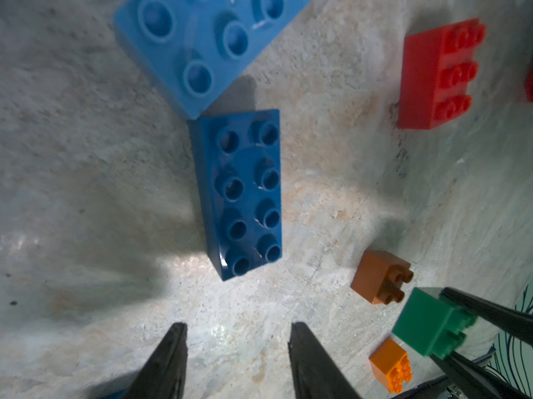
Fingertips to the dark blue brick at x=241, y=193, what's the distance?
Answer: 5.5 cm
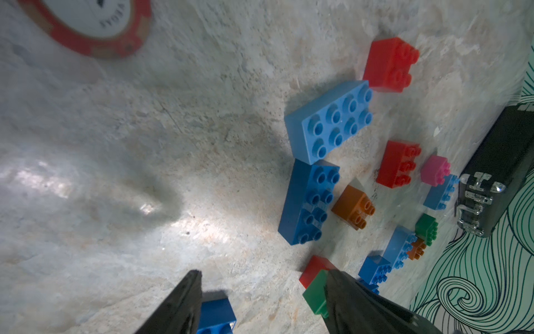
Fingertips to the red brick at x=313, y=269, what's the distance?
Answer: 13.1 cm
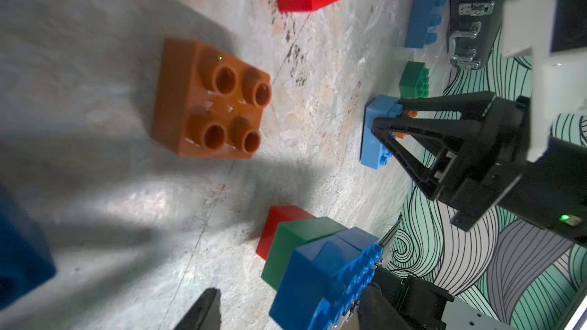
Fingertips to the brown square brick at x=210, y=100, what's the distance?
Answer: 7.7 cm
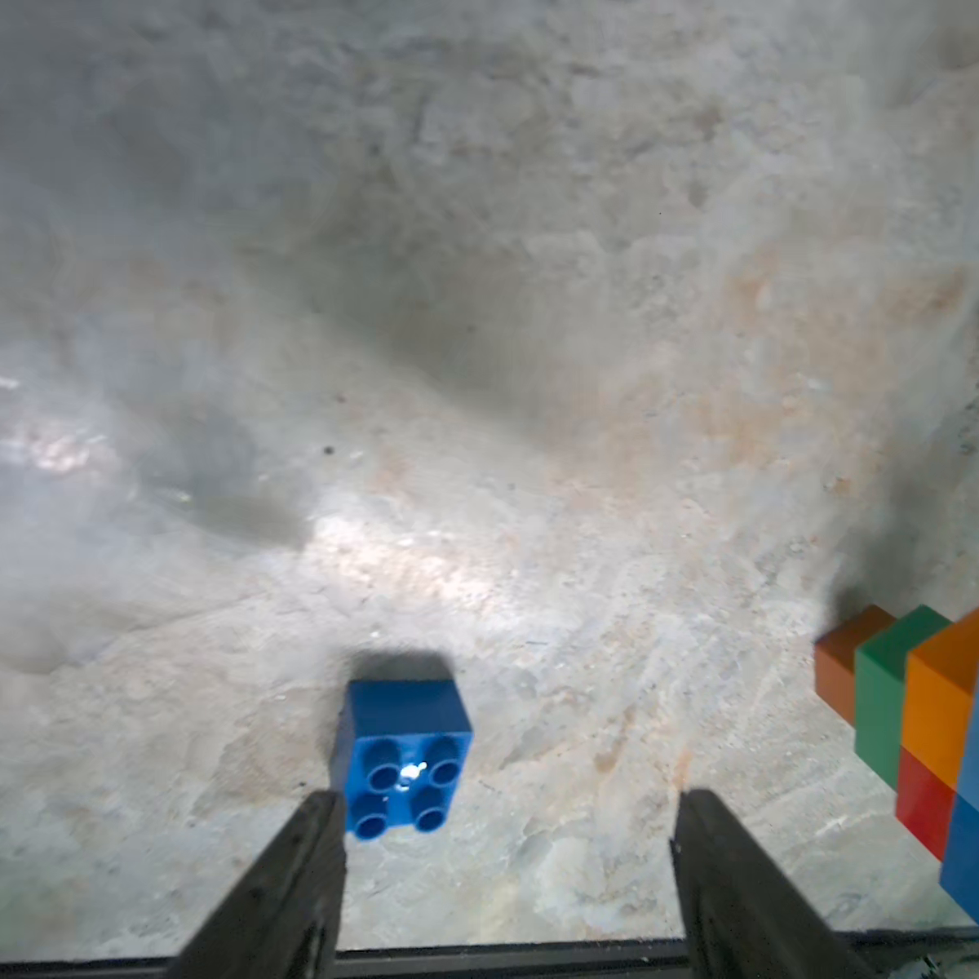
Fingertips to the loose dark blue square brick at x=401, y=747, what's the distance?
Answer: 5.2 cm
